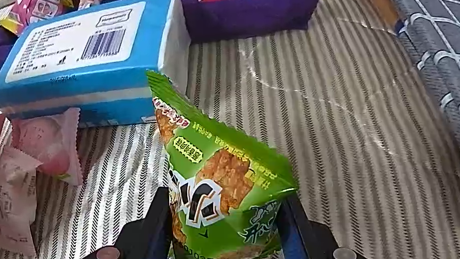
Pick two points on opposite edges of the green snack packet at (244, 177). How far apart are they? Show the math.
Actual size ≈ 3.8 cm
Opposite edges: (168, 182), (292, 174)
Apparent size = √((292 − 168)² + (182 − 174)²) = 124 px
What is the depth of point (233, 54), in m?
0.256
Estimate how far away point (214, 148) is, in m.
0.090
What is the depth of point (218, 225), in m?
0.083
